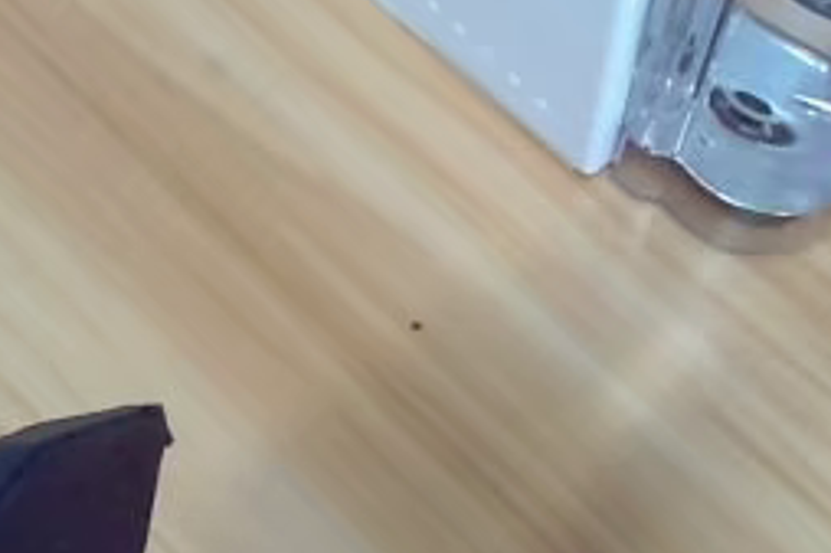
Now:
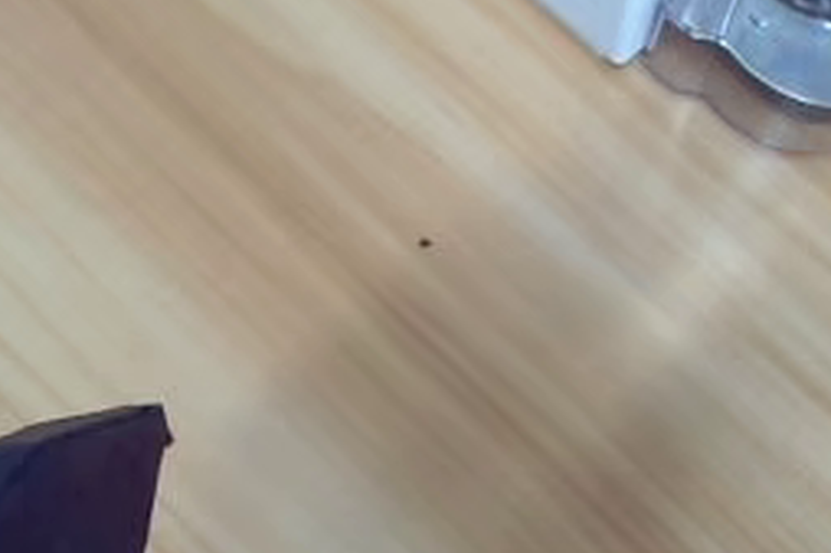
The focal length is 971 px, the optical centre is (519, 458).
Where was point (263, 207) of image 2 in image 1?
[272, 294]
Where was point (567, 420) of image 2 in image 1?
[542, 484]
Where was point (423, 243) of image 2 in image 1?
[414, 326]
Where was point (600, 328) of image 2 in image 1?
[572, 403]
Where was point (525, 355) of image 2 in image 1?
[505, 426]
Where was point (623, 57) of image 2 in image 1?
[592, 169]
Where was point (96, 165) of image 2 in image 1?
[124, 256]
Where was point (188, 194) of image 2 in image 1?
[205, 282]
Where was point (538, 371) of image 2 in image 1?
[516, 440]
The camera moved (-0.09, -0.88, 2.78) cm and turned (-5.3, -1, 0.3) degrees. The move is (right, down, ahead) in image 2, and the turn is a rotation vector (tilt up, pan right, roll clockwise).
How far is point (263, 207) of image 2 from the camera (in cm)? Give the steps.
Match in image 1: (272, 294)
Lens distortion: small
With the camera's turn undone = (272, 294) rotated by (5.3, 1, -0.3) degrees = (284, 202)
Parallax in x = 284 - 263 = 21 px
Pixels from centre = 284 - 519 = -235 px
Depth = (focal length * move right - pixels from centre * move ahead) / parallax = (971 * (-0.09) - (-235) * 2.78) / 21 = (-87.39 - (-653.3)) / 21 = 565.91 / 21 = 26.9 cm
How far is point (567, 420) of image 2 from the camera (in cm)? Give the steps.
Match in image 1: (542, 484)
Lens distortion: small
With the camera's turn undone = (542, 484) rotated by (5.3, 1, -0.3) degrees = (559, 394)
Parallax in y = 394 - 420 = -26 px
Pixels from centre = 394 - 458 = -64 px
Depth = (focal length * move down - pixels from centre * move ahead) / parallax = (971 * (-0.88) - (-64) * 2.78) / (-26) = (-854.48 - (-177.92)) / (-26) = -676.56 / (-26) = 26.0 cm
